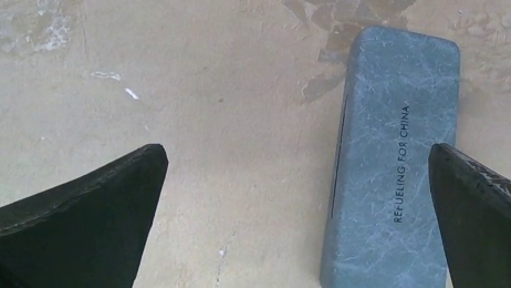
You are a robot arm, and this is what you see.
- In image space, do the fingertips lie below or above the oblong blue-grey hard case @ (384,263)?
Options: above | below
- above
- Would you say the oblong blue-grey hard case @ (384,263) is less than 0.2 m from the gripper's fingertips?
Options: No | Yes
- Yes
